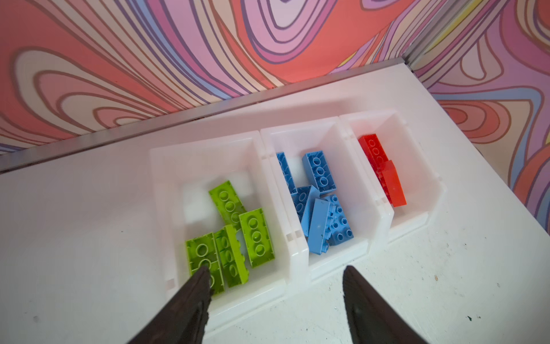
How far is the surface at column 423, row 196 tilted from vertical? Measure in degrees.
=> 3
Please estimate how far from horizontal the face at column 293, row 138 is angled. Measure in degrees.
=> 87
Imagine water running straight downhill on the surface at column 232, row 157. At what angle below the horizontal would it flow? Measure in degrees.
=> 87
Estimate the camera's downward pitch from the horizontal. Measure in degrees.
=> 63
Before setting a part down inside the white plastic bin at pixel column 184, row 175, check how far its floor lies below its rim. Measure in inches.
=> 3.0
